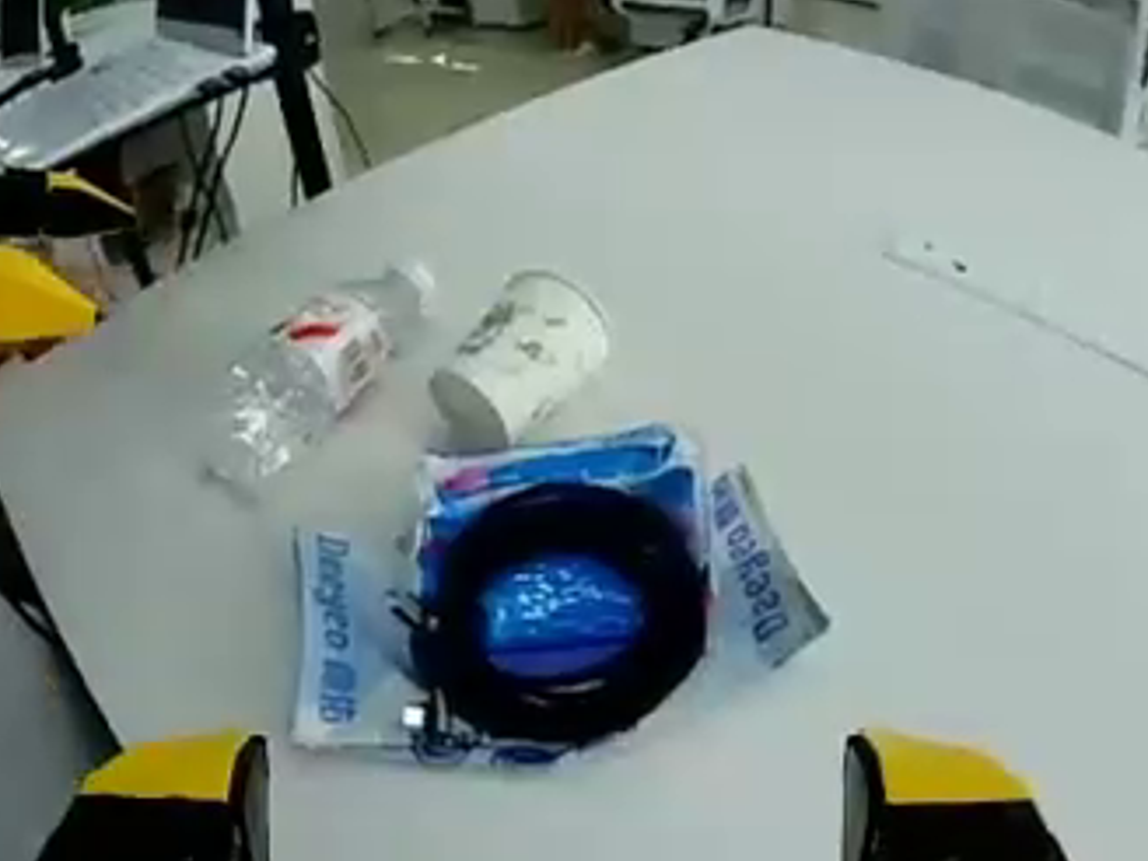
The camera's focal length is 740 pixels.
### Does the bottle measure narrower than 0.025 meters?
No

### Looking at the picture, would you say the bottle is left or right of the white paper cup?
Left

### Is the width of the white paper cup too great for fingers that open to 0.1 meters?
No

